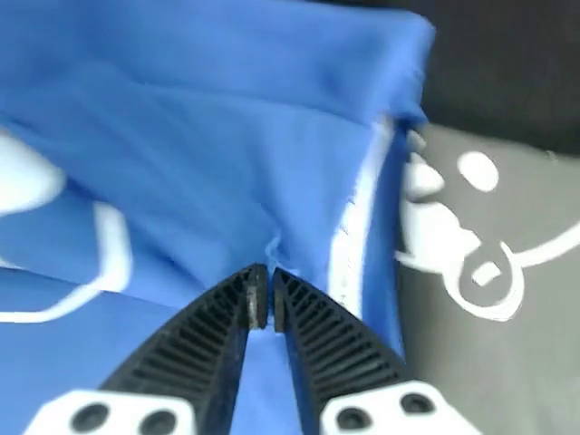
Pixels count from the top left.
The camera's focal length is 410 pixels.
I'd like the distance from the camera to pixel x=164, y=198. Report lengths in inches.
around 6 in
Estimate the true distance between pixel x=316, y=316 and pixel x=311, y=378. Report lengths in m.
around 0.02 m
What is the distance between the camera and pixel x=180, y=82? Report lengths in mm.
around 150 mm
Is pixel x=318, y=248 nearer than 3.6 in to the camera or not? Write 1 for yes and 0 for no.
0
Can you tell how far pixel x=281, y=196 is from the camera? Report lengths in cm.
around 15 cm
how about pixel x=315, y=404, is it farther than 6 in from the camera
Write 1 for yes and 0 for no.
0
